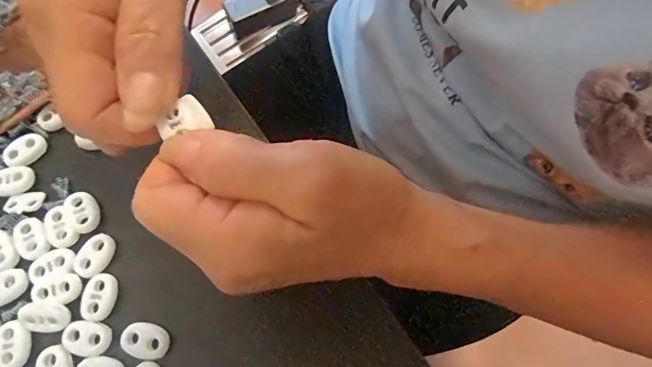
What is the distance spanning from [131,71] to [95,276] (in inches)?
4.38

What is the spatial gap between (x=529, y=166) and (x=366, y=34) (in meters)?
0.14

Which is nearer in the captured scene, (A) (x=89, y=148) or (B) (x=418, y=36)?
(A) (x=89, y=148)

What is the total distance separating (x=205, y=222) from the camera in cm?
13.3

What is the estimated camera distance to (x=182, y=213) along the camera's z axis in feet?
0.45

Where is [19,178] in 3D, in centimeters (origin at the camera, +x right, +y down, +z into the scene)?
(-16.3, -0.3, 21.4)

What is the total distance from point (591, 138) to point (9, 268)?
0.28 metres

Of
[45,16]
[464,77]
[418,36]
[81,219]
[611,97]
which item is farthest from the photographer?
[418,36]

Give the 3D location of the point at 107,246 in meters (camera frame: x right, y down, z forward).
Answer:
(-0.111, 0.032, 0.203)

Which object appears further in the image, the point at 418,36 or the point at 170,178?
the point at 418,36

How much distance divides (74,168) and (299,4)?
2.085 ft

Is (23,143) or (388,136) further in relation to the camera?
(388,136)

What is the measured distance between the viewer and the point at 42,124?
0.23m

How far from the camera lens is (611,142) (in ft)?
0.56

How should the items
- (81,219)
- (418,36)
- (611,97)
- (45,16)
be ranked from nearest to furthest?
(45,16)
(611,97)
(81,219)
(418,36)

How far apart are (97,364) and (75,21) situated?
5.87 inches

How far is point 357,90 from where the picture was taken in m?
0.34

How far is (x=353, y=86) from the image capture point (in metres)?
0.35

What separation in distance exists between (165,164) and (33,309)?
0.366ft

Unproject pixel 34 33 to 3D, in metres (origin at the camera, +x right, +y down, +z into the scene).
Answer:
(-0.096, -0.049, 0.133)

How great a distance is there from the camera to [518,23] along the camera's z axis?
193 millimetres

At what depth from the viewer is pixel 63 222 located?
0.677 ft

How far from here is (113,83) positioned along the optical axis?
0.475 feet
